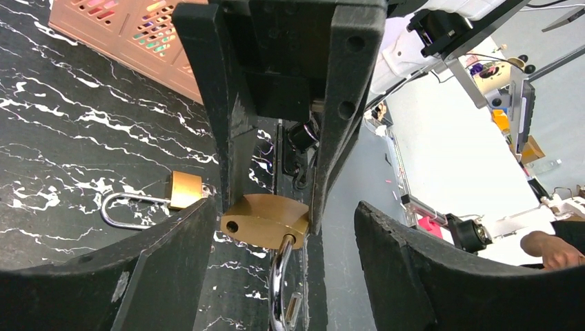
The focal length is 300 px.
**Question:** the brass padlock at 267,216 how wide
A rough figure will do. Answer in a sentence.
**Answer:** Side to side, the width of the brass padlock at 267,216 is about 2 inches.

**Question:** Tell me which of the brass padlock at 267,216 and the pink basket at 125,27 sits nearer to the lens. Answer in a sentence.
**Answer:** Between the brass padlock at 267,216 and the pink basket at 125,27, the one more in the foreground is the brass padlock.

